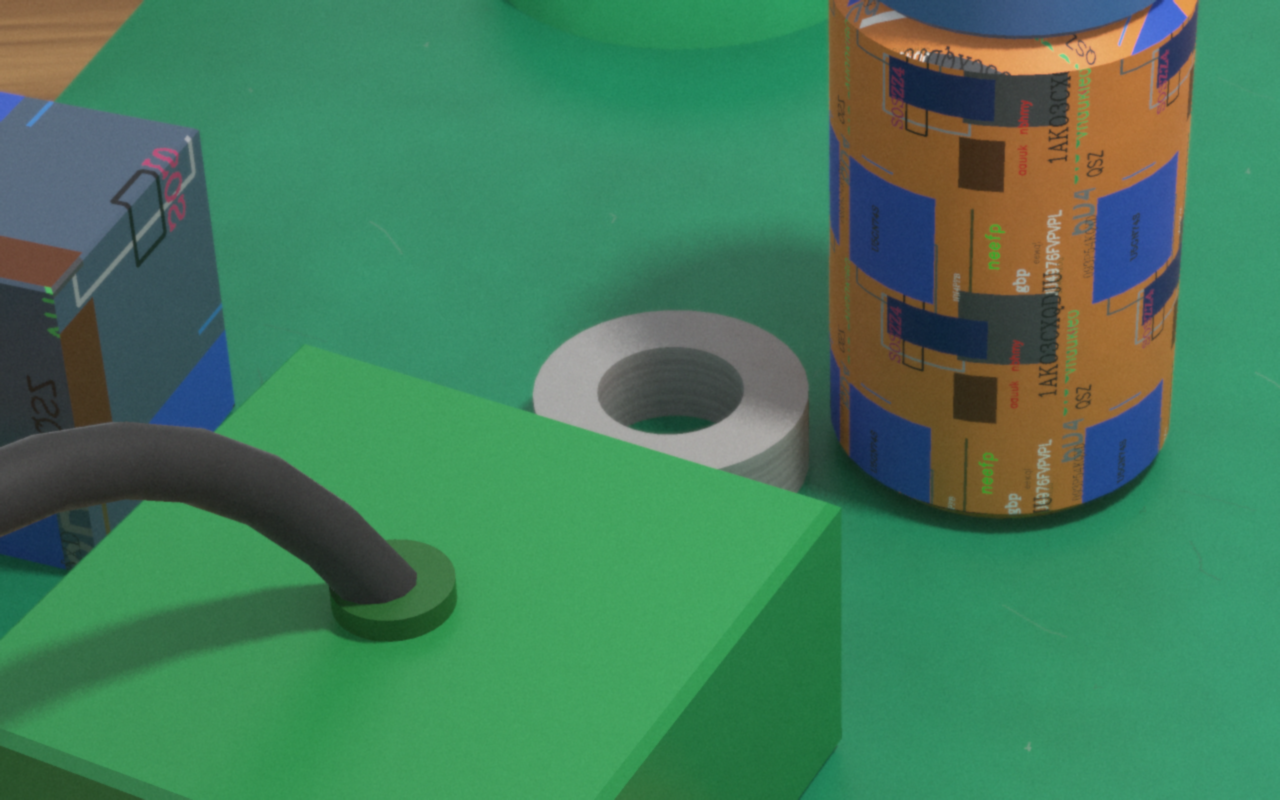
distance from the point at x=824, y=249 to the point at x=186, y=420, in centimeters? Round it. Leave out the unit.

16

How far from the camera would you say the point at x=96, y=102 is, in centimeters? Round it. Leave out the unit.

90

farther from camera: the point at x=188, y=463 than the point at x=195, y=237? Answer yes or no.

No.

